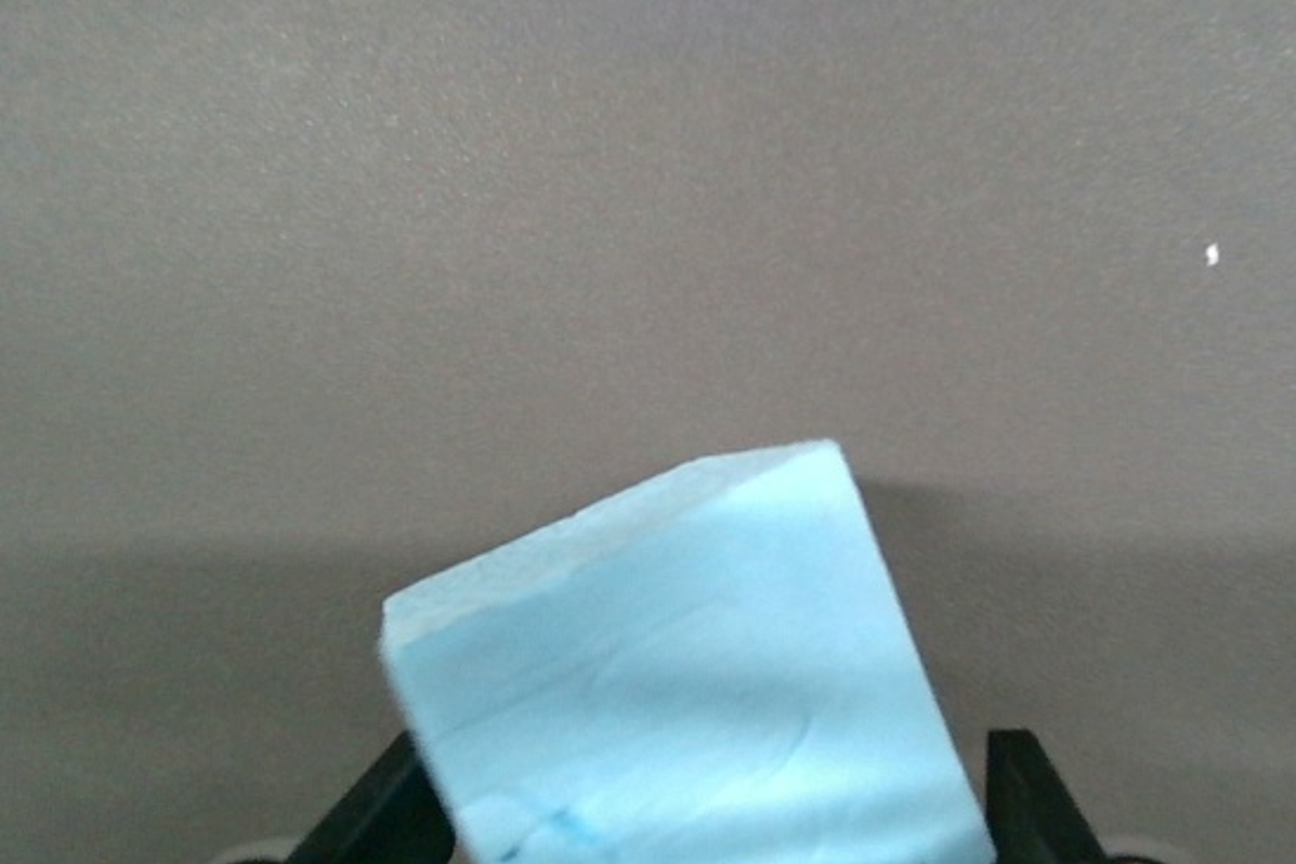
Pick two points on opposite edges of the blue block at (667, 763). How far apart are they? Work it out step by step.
Actual span: about 6.0 cm
Opposite edges: (469, 850), (917, 656)
Apparent span = sqrt((917 - 469)^2 + (850 - 656)^2) = 488 px
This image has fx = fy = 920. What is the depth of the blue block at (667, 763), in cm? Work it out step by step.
Distance = focal length * actual span / apparent span = 920 * 6.0 / 488 = 11.3 cm
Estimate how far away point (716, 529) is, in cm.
11.1
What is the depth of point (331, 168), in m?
0.16
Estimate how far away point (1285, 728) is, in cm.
17.1
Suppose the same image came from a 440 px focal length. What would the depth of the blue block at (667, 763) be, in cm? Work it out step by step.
Distance = focal length * actual span / apparent span = 440 * 6.0 / 488 = 5.4 cm
